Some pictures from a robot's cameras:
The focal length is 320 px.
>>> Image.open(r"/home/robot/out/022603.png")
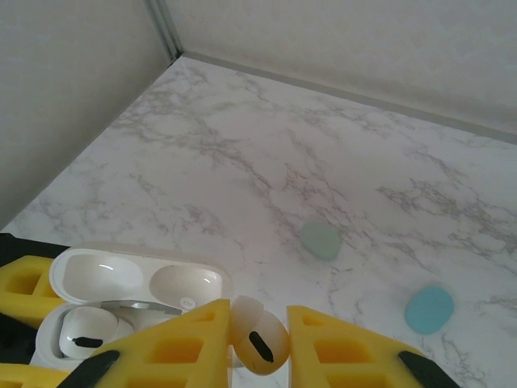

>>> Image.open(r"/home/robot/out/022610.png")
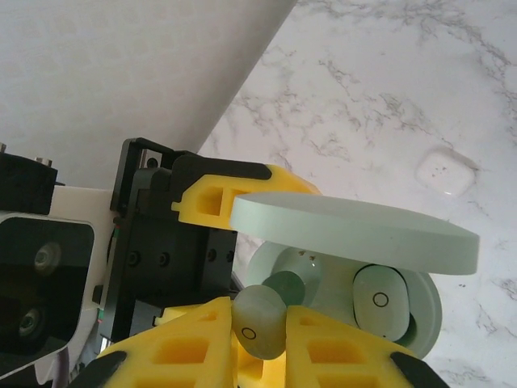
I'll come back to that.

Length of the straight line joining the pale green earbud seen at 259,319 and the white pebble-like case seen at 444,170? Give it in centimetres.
roughly 36.0 centimetres
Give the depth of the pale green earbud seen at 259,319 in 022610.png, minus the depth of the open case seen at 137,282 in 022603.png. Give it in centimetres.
-2.5 centimetres
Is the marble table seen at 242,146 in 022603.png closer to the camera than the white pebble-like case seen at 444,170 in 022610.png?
no
